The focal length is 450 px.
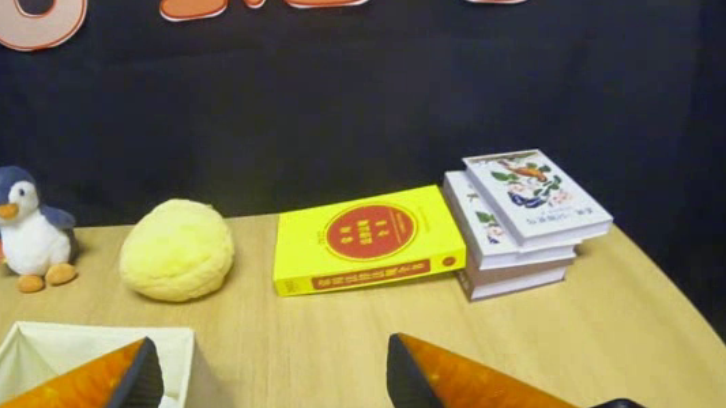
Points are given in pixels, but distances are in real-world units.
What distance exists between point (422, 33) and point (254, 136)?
37.3 centimetres

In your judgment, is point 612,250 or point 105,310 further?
point 612,250

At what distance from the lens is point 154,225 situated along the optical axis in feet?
1.811

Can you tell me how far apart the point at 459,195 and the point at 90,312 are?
609 millimetres

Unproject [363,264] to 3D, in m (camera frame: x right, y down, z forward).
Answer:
(0.002, 0.092, 0.586)

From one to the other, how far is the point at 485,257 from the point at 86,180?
2.596 feet

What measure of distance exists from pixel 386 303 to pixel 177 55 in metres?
0.581

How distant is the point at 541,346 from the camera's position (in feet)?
1.661

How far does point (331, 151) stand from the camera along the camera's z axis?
82.1 centimetres

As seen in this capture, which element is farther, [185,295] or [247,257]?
[247,257]

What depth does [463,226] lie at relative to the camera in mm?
665

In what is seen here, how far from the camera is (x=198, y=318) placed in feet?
1.826

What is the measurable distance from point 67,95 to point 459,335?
83.3 cm

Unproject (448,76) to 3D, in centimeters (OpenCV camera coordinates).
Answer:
(16.3, -25.7, 77.0)

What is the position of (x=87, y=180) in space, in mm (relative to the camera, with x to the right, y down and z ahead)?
(-576, -49, 814)

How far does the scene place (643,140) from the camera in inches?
34.51

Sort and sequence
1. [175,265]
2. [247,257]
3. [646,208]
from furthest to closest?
1. [646,208]
2. [247,257]
3. [175,265]

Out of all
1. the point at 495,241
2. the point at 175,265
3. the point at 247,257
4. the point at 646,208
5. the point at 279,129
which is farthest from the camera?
the point at 646,208

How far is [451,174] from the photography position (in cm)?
78.6

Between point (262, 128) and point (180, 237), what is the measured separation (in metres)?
0.323

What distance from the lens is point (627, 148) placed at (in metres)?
0.885

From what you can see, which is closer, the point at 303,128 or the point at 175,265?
the point at 175,265

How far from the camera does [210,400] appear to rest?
33.6 centimetres
